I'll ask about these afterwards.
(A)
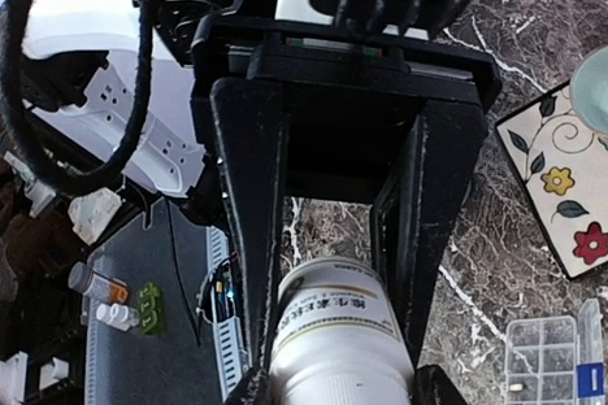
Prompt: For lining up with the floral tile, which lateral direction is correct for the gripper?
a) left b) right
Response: b

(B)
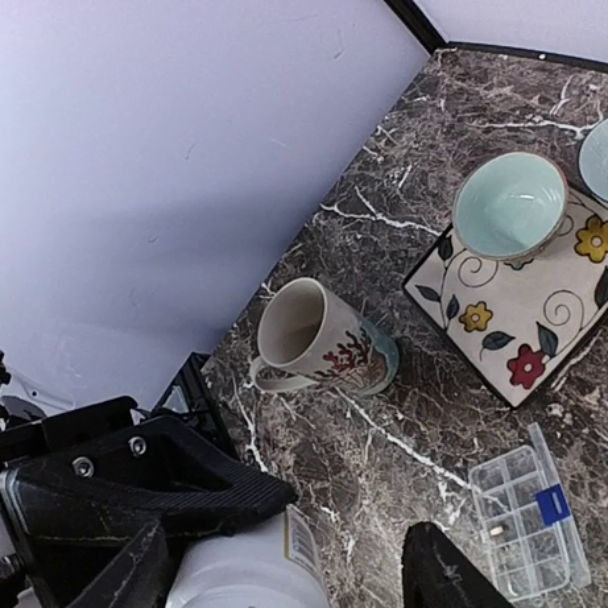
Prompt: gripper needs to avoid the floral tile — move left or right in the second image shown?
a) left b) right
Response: a

